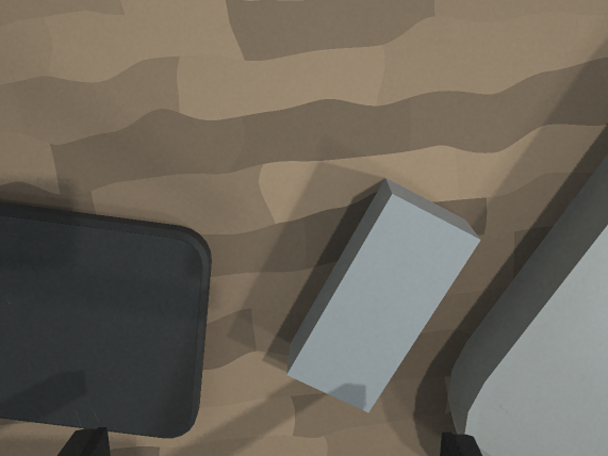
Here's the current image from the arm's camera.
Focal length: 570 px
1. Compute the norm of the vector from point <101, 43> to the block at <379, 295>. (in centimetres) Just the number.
10.9
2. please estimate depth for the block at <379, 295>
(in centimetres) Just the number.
16.8
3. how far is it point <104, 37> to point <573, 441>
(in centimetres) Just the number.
20.4
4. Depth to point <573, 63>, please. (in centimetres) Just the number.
16.4
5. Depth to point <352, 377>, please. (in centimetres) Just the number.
17.7
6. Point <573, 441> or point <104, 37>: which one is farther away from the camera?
point <573, 441>
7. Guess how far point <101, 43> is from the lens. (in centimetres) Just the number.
16.7
